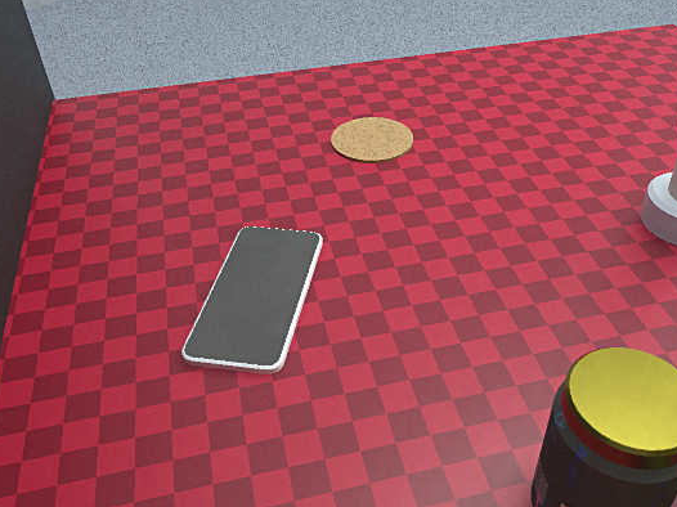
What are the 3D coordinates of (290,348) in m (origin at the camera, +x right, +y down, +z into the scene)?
(-0.036, 0.071, 0.516)

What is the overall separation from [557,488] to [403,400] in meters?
0.135

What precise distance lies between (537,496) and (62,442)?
30.5cm

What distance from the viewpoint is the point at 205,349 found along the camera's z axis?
0.507 meters

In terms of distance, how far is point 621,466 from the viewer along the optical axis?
326mm

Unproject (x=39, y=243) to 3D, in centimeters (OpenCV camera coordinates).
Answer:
(-26.7, -0.9, 62.2)

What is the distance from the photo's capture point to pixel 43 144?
75.0 centimetres

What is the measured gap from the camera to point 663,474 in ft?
1.062

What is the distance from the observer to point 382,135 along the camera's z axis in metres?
0.735

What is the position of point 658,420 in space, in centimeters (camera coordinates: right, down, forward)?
(15.4, 8.0, 32.6)

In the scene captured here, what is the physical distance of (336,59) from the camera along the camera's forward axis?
8.861 feet

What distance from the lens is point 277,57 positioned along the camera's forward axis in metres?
2.736

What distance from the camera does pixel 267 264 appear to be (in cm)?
57.6

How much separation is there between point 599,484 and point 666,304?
249 mm

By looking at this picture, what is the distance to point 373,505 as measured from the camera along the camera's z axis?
1.370 feet
